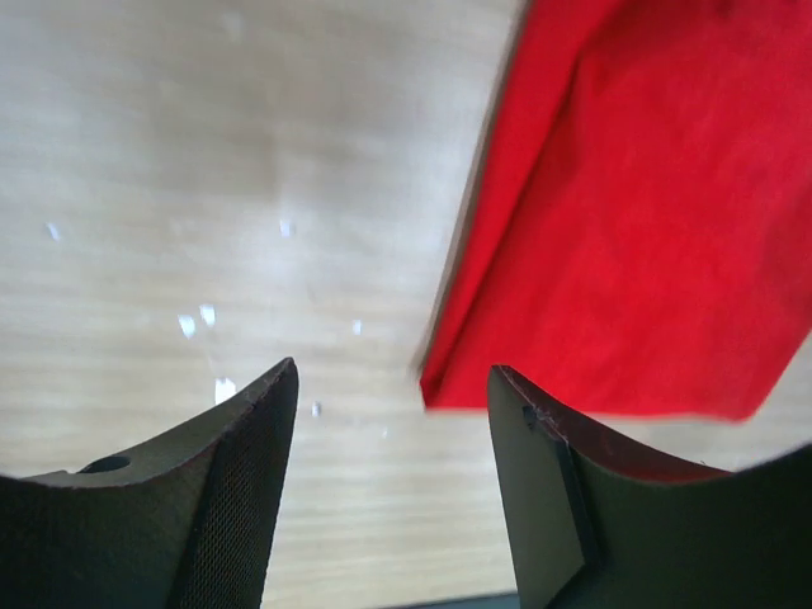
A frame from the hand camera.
From the camera's perspective, if the gripper moves sideways to knock the small white scrap at (187, 322) aside, is the gripper side farthest from the small white scrap at (187, 322) its left or right? -> right
After spinning the image half a turn, is the red cloth at (636, 272) on the right-hand side? -> no
